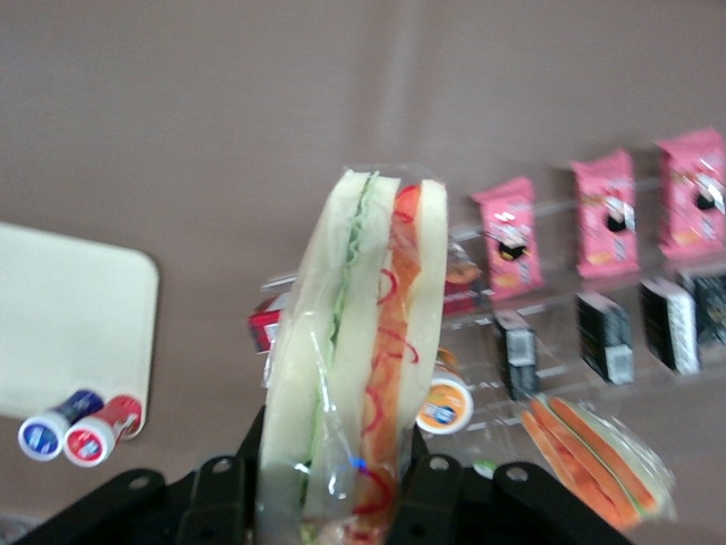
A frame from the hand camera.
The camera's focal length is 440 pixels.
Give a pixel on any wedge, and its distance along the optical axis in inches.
357,363, 5 inches
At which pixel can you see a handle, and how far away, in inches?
I can't tell, because I don't see any handle.
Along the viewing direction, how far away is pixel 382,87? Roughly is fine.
Estimated at 20 inches.
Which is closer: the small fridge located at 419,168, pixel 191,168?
This image doesn't seem to have a small fridge in it.
